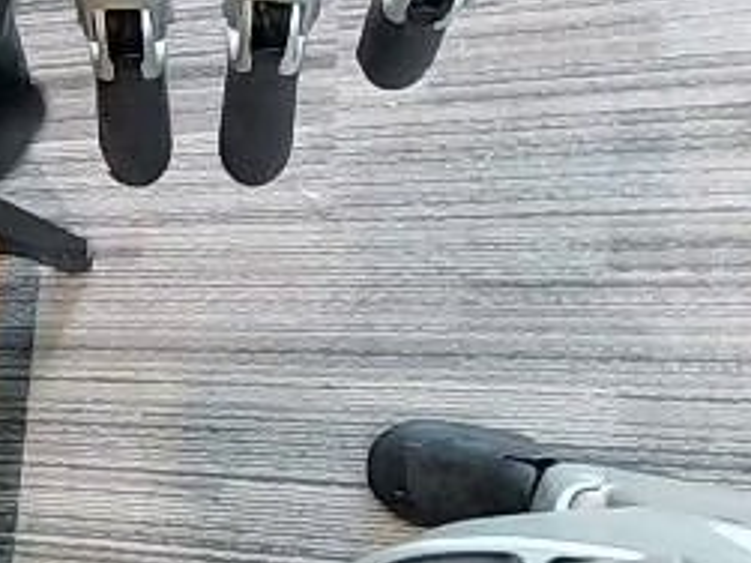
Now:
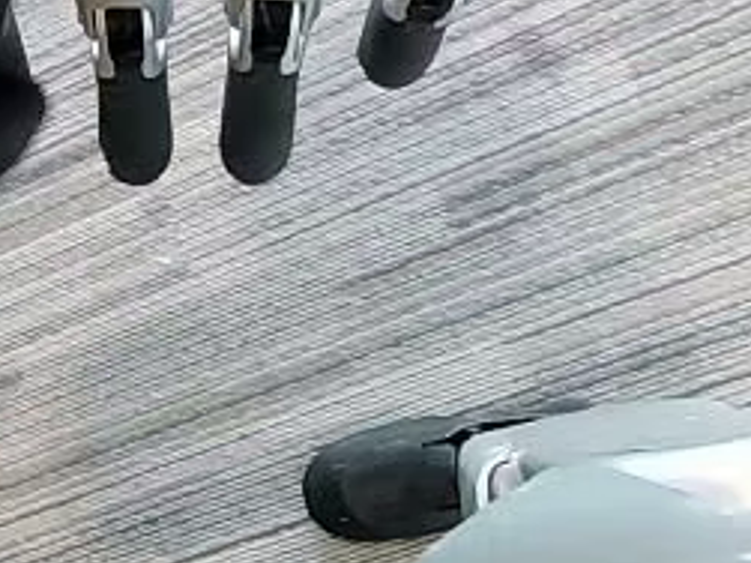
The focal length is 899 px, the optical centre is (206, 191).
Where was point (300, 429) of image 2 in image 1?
[382, 400]
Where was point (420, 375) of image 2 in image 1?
[519, 395]
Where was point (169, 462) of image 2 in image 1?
[243, 384]
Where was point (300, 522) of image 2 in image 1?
[354, 484]
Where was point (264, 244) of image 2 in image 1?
[414, 216]
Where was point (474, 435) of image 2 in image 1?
[560, 463]
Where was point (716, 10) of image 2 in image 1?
out of view
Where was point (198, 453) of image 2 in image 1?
[280, 386]
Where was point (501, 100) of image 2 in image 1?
[706, 163]
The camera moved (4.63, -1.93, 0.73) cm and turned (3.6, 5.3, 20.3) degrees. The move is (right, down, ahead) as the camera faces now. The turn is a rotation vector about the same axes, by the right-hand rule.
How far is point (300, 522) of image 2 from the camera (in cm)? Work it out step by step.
In image 1: (354, 484)
Lens distortion: small
With the camera's turn undone = (354, 484) rotated by (-3.6, -5.3, -20.3) degrees = (376, 485)
Disparity in x = 376 - 300 = 76 px
Pixels from centre = 376 - 206 = 170 px
Depth = (focal length * move right - pixels from centre * move ahead) / disparity = (899 * 4.63 - 170 * 0.73) / 76 = (4162.37 - 124.1) / 76 = 4038.27 / 76 = 53.1 cm
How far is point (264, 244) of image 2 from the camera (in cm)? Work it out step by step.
In image 1: (414, 216)
Lens distortion: small
With the camera's turn undone = (414, 216) rotated by (-3.6, -5.3, -20.3) degrees = (335, 212)
Disparity in x = 335 - 264 = 71 px
Pixels from centre = 335 - 206 = 129 px
Depth = (focal length * move right - pixels from centre * move ahead) / disparity = (899 * 4.63 - 129 * 0.73) / 71 = (4162.37 - 94.17) / 71 = 4068.2 / 71 = 57.3 cm
